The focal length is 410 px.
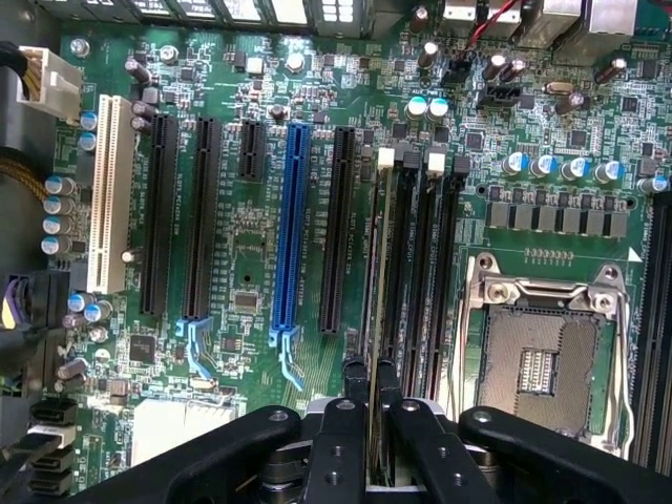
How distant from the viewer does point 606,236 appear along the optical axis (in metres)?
0.181

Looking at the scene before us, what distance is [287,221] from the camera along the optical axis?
7.14 inches

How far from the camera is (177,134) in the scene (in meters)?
0.190

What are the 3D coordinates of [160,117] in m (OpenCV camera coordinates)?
(-0.077, -0.061, 0.180)

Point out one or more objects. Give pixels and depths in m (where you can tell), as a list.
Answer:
- ram [378,315]
- white clip [384,156]: 0.170 m
- bare processor socket [529,357]: 0.186 m

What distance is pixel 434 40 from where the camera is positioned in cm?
18.4

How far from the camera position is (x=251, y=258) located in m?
0.192

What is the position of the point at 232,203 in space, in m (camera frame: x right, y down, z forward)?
(-0.047, -0.025, 0.191)

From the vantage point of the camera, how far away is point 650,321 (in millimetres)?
181

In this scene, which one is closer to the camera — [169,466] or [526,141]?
[169,466]

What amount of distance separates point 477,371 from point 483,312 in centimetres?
2.7

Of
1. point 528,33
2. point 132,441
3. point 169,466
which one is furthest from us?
point 132,441

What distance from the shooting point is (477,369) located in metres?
0.188

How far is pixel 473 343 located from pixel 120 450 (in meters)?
0.175

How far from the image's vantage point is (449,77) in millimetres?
179

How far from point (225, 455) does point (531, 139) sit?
0.176 m

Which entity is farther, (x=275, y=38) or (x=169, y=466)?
(x=275, y=38)

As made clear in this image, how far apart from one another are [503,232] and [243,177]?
12.0 cm
